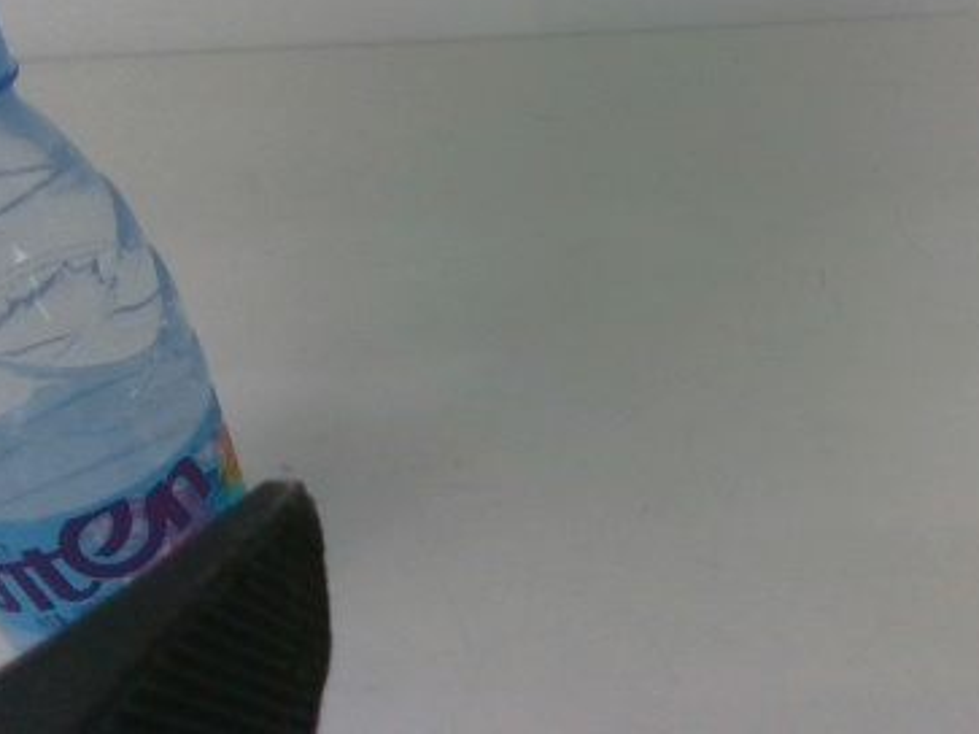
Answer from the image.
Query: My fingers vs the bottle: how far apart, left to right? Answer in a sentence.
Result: It's 0.127 metres to the left.
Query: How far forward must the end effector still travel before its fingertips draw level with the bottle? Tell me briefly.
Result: 0.125 metres more.
